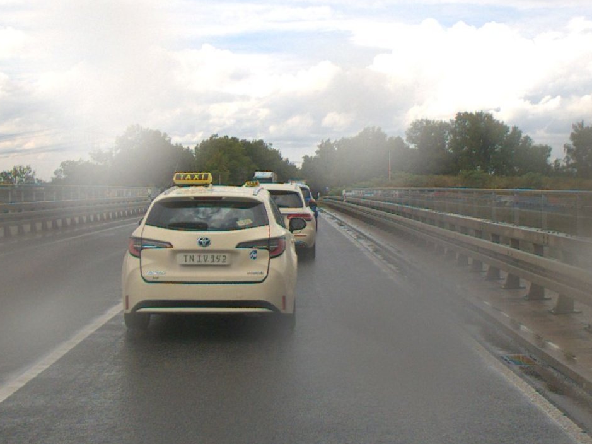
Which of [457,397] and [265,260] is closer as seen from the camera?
[457,397]

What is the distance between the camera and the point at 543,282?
11.1 metres

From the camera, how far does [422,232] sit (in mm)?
21457

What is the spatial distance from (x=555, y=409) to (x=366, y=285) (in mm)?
8399

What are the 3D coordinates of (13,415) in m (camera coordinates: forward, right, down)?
(6.72, -1.84, 1.20)

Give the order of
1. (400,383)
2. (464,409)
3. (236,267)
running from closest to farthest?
1. (464,409)
2. (400,383)
3. (236,267)

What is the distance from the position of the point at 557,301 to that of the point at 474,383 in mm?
4716

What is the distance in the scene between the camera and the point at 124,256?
1005 cm

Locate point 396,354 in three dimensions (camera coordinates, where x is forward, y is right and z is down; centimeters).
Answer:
(904, 89, 111)

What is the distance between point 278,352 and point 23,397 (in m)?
2.75

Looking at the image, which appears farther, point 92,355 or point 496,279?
point 496,279

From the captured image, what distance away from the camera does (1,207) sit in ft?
81.6

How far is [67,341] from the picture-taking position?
31.9 feet

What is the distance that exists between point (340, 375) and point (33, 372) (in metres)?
2.48

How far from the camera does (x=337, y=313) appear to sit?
1188cm

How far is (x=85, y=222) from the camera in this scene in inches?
1393

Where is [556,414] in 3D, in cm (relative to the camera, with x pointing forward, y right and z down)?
(678, 173, 121)

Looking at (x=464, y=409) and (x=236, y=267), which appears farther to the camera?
(x=236, y=267)

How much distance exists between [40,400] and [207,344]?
2.59 m

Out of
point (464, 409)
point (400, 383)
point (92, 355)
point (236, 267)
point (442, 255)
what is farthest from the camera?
point (442, 255)

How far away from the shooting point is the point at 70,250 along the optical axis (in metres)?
22.2

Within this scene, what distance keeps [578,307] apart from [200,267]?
14.4 feet

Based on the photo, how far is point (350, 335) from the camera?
10.2 m
